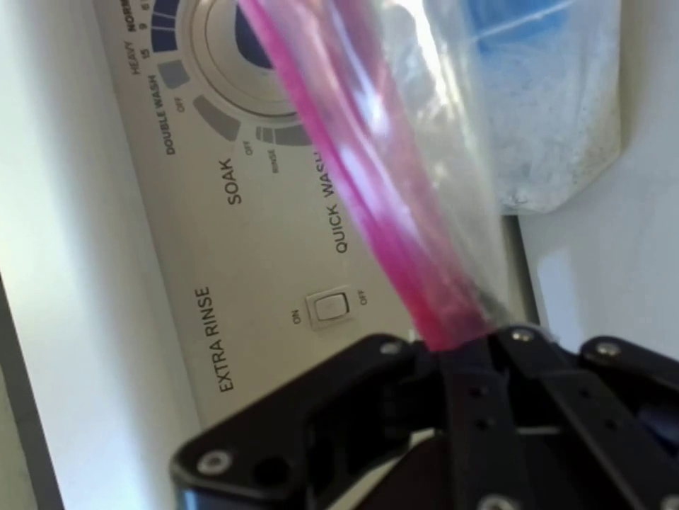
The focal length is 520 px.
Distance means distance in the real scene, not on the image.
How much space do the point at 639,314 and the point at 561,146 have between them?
0.095m

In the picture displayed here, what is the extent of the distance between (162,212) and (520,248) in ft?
0.608

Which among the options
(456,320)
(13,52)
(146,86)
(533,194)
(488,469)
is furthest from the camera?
(533,194)

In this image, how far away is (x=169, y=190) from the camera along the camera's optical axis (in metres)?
0.218

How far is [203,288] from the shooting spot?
0.727 ft

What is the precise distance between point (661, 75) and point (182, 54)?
211mm

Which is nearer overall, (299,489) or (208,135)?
(299,489)

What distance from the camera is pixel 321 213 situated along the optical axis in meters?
0.239

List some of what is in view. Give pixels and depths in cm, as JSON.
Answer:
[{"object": "dial", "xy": [220, 67], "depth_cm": 22.3}]

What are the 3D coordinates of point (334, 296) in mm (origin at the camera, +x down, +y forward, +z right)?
(19, 238, -2)

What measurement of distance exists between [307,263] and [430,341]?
0.117 m

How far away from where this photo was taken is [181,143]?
0.724 feet

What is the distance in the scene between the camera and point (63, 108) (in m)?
0.194

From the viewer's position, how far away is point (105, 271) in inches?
7.72

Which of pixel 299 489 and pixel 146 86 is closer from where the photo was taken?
pixel 299 489

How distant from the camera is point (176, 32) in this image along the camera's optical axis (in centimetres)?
22.1

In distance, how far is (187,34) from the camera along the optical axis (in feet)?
0.727

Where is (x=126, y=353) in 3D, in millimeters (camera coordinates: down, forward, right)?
(37, 197, -79)
